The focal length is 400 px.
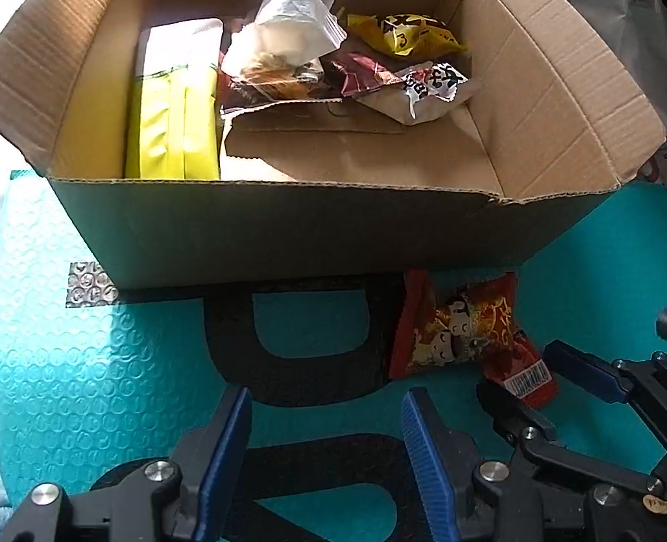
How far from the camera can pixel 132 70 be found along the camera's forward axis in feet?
0.613

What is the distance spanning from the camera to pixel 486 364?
0.618 ft

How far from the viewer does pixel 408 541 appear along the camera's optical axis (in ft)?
0.499

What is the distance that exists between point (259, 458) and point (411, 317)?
0.094 meters

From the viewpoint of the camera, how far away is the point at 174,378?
15.8cm

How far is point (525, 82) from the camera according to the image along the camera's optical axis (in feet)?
0.672

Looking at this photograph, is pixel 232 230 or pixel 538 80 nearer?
pixel 232 230

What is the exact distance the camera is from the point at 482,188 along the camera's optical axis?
0.239 metres

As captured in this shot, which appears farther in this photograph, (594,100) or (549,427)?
(594,100)

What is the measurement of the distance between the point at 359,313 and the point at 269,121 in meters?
0.122

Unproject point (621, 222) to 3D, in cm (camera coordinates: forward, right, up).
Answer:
(26.6, 23.9, 4.3)

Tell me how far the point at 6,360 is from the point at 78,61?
5.45 inches

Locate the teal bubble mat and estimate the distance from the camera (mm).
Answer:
(78, 372), 148 mm

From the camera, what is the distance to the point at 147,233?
0.123 metres

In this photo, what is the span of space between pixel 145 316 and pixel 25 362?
2.65 inches

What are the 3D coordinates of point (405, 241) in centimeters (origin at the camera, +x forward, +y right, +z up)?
(15.7, 2.9, 1.2)

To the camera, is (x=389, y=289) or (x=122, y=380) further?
(x=389, y=289)

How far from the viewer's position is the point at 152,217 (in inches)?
4.48
